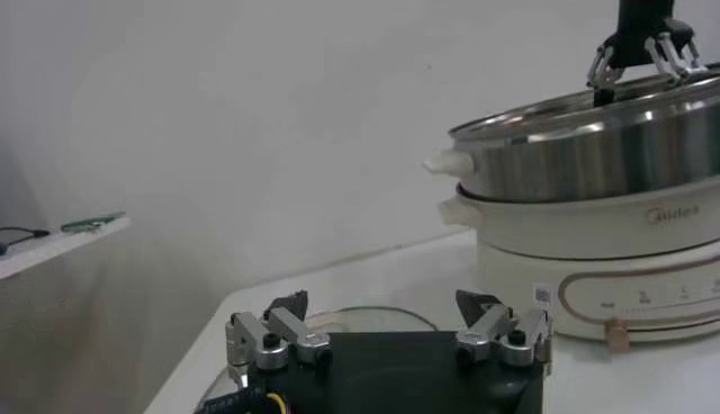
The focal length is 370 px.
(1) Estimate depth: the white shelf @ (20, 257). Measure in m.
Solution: 0.439 m
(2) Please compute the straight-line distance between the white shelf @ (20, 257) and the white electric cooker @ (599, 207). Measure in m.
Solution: 0.626 m
